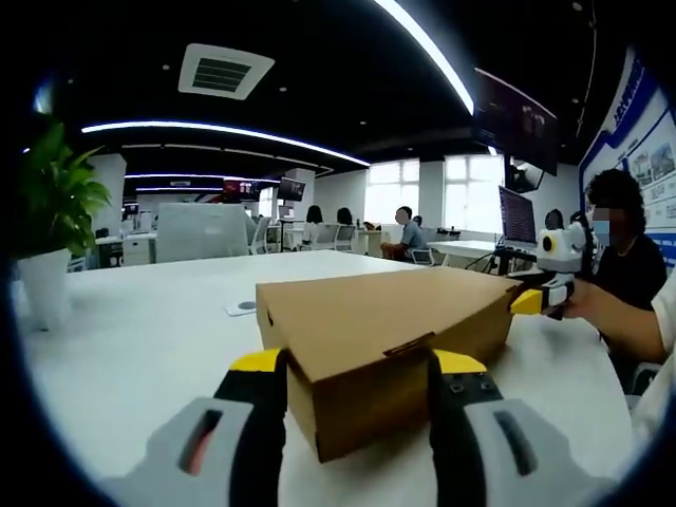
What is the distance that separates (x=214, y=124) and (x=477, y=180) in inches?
207.08

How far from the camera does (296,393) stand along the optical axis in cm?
10.1

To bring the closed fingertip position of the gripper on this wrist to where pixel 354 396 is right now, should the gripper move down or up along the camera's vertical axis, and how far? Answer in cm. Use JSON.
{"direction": "down", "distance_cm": 1.9}

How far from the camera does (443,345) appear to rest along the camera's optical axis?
0.131 meters

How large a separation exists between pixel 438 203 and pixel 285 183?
3.343 meters

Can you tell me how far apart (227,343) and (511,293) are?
1.188 ft

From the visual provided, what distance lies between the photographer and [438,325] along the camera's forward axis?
13.3 centimetres

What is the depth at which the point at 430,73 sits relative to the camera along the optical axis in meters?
1.924

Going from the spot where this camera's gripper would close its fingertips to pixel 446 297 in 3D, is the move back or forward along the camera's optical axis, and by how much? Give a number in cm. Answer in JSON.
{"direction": "forward", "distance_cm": 6.6}

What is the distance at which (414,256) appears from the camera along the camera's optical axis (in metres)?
2.962

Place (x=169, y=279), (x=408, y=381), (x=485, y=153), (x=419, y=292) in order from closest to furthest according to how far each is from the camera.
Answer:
(x=408, y=381)
(x=419, y=292)
(x=169, y=279)
(x=485, y=153)

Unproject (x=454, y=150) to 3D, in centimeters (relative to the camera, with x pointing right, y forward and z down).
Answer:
(231.4, 432.1, -243.9)

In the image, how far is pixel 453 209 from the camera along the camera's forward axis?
4578 millimetres

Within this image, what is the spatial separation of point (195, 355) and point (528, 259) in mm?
920

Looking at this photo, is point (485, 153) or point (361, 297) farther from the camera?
point (485, 153)

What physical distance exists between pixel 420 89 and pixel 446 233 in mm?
3014

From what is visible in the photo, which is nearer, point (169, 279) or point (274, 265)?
point (169, 279)

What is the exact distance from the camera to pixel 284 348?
0.116 metres

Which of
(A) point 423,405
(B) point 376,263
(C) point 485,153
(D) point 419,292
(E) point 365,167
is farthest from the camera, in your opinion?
(E) point 365,167

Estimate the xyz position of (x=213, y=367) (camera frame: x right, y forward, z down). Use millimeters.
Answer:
(-156, 188, 123)

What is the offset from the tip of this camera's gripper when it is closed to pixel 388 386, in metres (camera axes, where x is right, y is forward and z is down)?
(0.021, -0.017, 0.021)

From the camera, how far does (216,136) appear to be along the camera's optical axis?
3.417 metres

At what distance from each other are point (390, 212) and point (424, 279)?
5.463 metres

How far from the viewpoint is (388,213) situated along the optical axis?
5578 millimetres

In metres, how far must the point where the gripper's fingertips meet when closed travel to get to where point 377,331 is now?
0.018

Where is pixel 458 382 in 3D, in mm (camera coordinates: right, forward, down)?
(43, 74, 52)

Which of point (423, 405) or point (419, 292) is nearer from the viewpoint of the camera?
point (423, 405)
